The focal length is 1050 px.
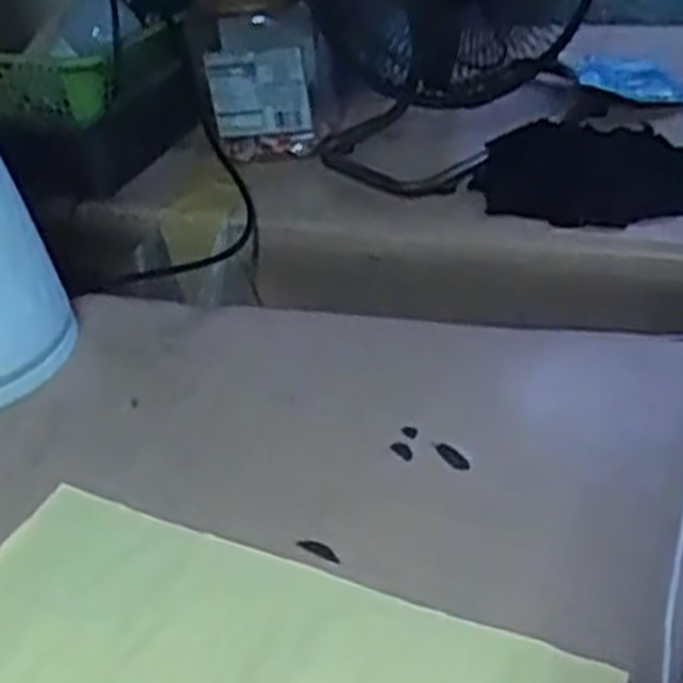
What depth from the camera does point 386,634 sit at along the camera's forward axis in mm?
517

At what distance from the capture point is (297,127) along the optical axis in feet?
3.36

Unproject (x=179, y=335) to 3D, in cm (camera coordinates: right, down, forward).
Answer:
(-11.9, -0.5, 78.2)

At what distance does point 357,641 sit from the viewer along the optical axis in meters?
0.52

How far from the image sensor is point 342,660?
509 millimetres

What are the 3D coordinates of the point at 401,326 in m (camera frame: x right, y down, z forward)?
(0.042, -0.010, 0.739)

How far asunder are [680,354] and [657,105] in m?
0.44

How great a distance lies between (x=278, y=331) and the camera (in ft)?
2.52

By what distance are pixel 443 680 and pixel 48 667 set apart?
7.81 inches

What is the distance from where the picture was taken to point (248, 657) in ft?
1.70

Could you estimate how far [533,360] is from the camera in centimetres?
70.2

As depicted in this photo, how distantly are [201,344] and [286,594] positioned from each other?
0.27m

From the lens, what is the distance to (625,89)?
1051 mm

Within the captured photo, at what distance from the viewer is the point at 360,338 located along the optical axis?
74.4 centimetres

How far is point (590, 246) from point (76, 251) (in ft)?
1.81

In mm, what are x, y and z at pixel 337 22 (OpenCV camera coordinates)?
(-4, -292, 959)

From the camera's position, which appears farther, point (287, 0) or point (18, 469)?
point (287, 0)

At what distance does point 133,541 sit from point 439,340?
0.822ft

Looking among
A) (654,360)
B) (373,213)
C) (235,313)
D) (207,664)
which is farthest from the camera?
(373,213)

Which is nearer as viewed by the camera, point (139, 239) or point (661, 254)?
point (661, 254)

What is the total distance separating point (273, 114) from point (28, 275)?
37.0 centimetres

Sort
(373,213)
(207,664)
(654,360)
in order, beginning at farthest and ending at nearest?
(373,213) > (654,360) > (207,664)

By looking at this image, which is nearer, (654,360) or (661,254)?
(654,360)
